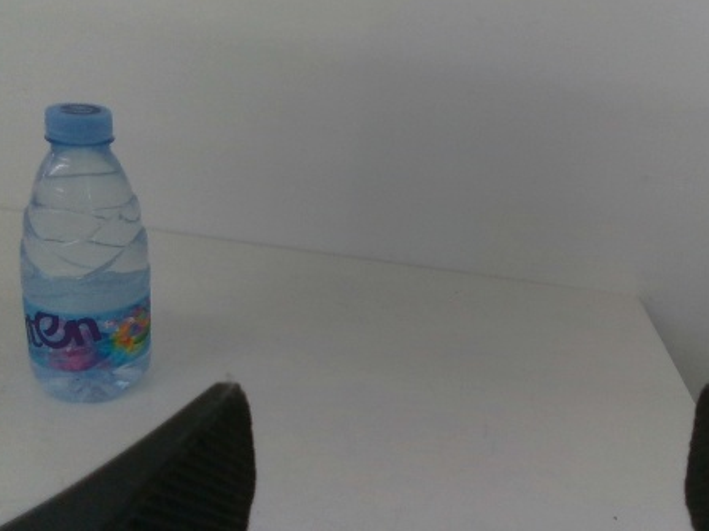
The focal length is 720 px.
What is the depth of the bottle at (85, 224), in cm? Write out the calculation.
True size ≈ 16.6 cm
Opposite edges: (85, 105), (85, 401)
Size in the image = 401 − 105 = 296 px
Depth = focal length × true size ÷ size in the image = 720 × 16.6 ÷ 296 = 40.4 cm
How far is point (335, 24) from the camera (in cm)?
57.9
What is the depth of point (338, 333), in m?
0.54
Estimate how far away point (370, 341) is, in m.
0.53
